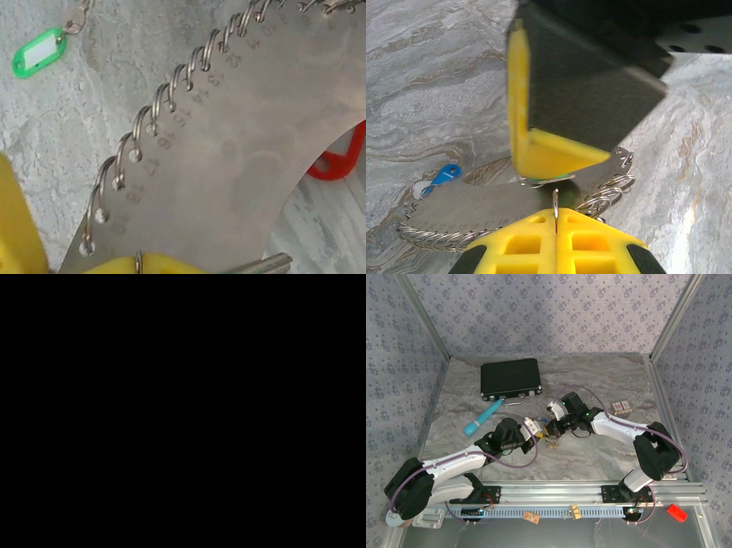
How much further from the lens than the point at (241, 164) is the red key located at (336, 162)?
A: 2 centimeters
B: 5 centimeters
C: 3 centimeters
C
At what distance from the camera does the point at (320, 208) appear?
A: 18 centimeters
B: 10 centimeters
A
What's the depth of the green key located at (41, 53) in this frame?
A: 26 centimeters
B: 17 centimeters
A
